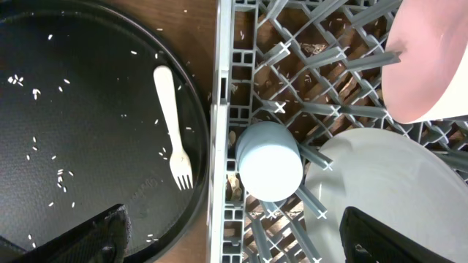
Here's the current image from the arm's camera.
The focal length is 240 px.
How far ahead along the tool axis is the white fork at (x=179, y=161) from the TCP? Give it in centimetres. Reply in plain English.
Moving straight along its axis, the tool tip reaches the level of the white fork at (x=179, y=161) after 18.9 centimetres.
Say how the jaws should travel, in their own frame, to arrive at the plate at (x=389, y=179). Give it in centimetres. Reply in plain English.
Measured from the fingertips in the gripper frame, the plate at (x=389, y=179) lies 14.7 centimetres right, 6.2 centimetres down and 11.2 centimetres forward.
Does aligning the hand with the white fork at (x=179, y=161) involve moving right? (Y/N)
N
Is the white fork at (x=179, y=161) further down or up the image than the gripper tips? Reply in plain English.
The white fork at (x=179, y=161) is further up in the image.
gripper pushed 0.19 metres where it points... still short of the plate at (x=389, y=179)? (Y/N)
N
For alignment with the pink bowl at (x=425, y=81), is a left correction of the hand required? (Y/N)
N
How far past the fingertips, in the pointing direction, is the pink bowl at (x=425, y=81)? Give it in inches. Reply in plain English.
The approach-axis offset between the TCP and the pink bowl at (x=425, y=81) is 4.7 inches.
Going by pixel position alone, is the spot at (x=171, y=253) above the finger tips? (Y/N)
N.
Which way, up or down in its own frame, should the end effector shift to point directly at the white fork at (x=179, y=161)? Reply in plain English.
In the gripper frame, the vertical direction toward the white fork at (x=179, y=161) is down.
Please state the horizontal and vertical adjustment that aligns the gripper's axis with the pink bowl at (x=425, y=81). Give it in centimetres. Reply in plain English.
The in-plane displacement from the gripper axis to the pink bowl at (x=425, y=81) amounts to 15.5 centimetres right and 2.9 centimetres up.
